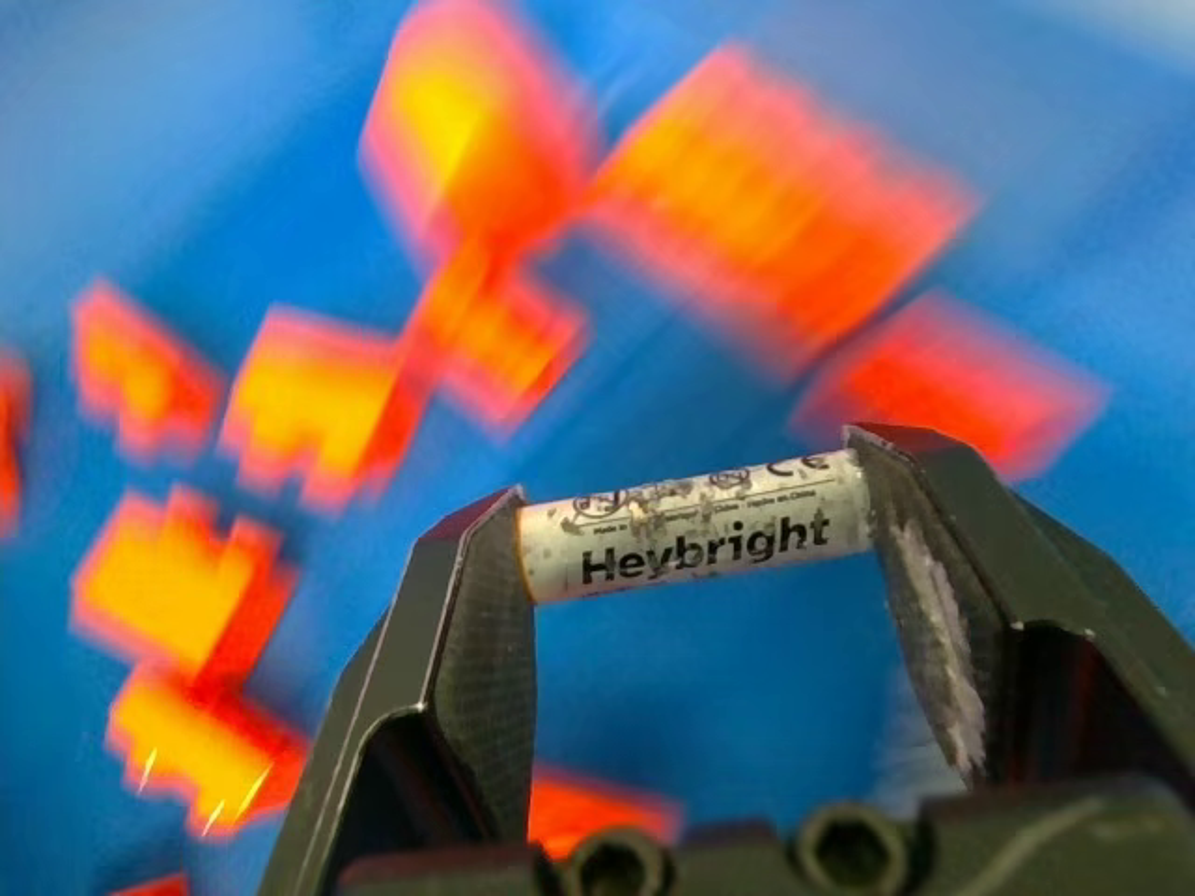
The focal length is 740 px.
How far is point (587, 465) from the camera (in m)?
0.151
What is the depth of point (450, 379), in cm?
15.7
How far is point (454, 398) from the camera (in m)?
0.157
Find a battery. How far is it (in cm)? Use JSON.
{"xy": [803, 508], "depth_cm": 9.4}
